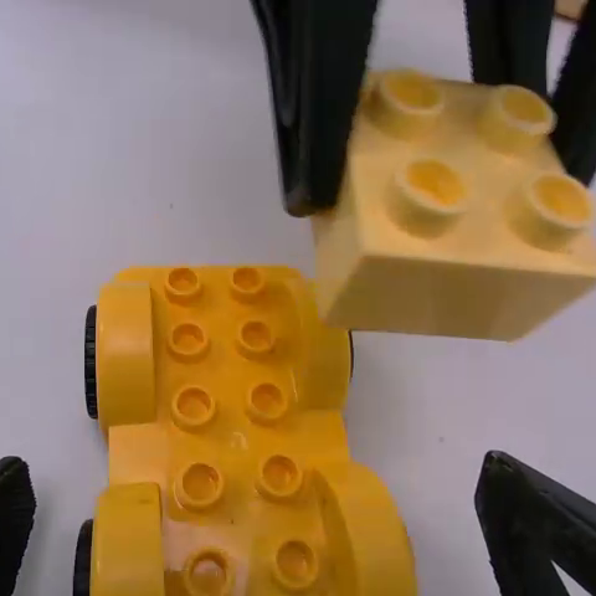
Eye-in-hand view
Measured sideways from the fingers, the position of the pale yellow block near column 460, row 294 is 2.6 cm right.
